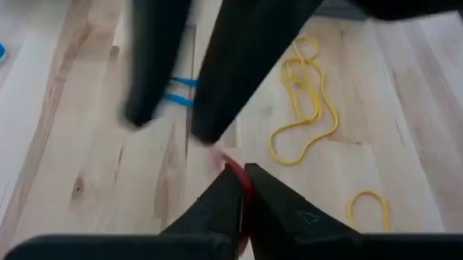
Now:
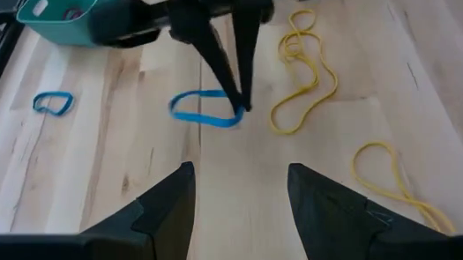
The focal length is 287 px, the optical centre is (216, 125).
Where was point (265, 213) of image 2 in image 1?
hidden
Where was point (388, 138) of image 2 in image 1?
[380, 189]
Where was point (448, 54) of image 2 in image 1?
[425, 121]
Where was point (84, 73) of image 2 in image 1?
[27, 23]
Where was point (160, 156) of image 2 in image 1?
[132, 160]
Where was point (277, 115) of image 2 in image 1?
[277, 142]
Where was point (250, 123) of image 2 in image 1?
[249, 144]
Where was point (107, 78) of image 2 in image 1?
[62, 41]
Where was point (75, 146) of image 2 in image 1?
[1, 120]
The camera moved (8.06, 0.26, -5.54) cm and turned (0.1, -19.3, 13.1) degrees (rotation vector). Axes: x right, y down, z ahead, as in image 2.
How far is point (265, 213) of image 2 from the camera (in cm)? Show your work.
In image 1: hidden, so can't triangulate
Depth by eye ≈ 24.4 cm
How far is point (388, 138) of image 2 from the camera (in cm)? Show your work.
In image 1: (380, 189)
Lens distortion: small
Without the rotation = (380, 189) rotated by (-0.1, 19.3, -13.1) degrees = (562, 146)
Parallax in x = 562 - 388 = 174 px
Pixels from centre = 562 - 216 = 346 px
Depth = (focal length * move right - pixels from centre * move ahead) / parallax = (287 * 8.06 - 346 * (-5.54)) / 174 = (2313.22 - (-1916.84)) / 174 = 4230.06 / 174 = 24.3 cm
